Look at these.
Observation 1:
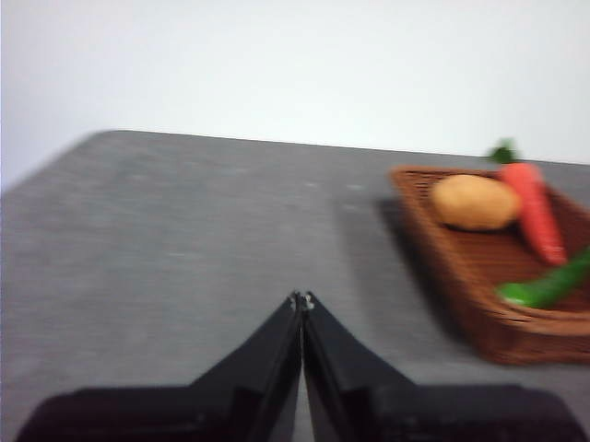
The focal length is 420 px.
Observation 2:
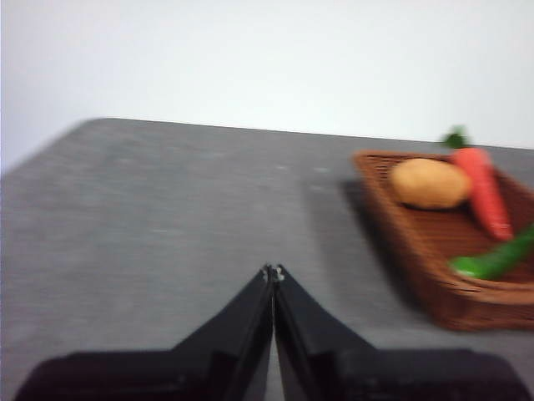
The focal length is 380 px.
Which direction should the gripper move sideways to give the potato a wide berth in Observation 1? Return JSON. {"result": "left"}
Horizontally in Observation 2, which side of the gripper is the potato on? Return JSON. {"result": "right"}
